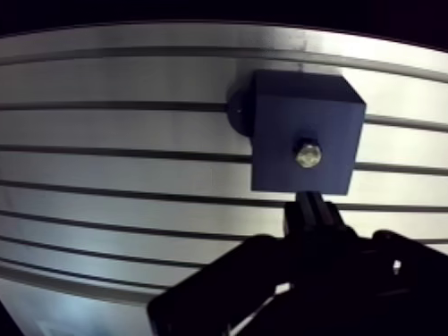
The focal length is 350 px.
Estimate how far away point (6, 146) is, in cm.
32.2
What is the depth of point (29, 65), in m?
0.271
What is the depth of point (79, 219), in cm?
36.9
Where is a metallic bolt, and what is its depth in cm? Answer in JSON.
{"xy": [308, 155], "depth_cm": 22.8}
